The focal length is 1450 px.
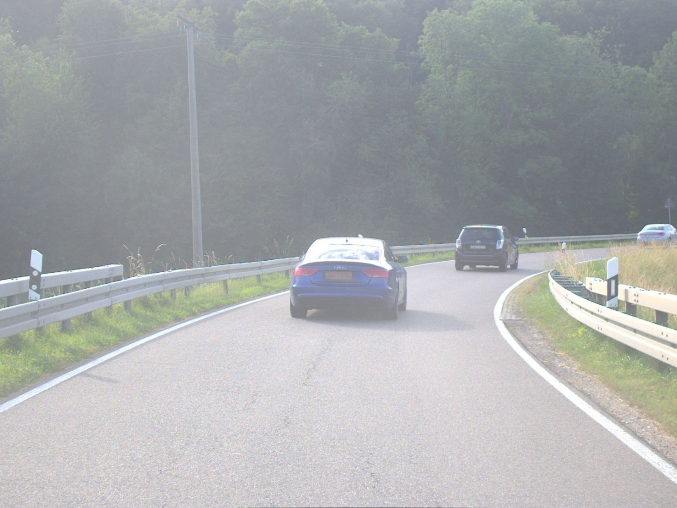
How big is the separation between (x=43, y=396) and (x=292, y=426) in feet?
10.2

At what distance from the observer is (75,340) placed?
18.6 meters

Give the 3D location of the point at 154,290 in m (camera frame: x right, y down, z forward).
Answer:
(-2.85, 0.55, 22.50)

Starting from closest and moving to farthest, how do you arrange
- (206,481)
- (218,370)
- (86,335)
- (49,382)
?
(206,481), (49,382), (218,370), (86,335)

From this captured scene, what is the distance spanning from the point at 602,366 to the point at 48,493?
9216 millimetres

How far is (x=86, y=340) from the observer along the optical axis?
61.0 ft

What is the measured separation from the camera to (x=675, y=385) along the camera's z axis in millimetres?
14077

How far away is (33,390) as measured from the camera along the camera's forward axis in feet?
46.6

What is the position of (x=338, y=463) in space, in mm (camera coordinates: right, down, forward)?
(2, 1462, 10178)

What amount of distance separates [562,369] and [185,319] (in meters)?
7.74

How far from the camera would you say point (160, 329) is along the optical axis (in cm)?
2099

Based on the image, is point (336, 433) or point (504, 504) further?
point (336, 433)

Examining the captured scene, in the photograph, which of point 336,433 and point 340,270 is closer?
point 336,433

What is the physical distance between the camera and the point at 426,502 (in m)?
8.80

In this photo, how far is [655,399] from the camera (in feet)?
44.5

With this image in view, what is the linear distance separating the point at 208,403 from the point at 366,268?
9884 millimetres

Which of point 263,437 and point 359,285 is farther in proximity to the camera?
point 359,285

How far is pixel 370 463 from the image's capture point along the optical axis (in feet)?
33.7

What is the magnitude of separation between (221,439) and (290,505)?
2716 mm

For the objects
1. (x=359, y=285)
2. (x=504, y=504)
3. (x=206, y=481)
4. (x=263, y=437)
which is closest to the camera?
(x=504, y=504)

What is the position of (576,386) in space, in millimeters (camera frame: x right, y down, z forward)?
(2546, 1406, 15464)

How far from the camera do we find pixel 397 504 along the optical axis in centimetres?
870

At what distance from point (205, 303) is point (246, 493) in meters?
17.5
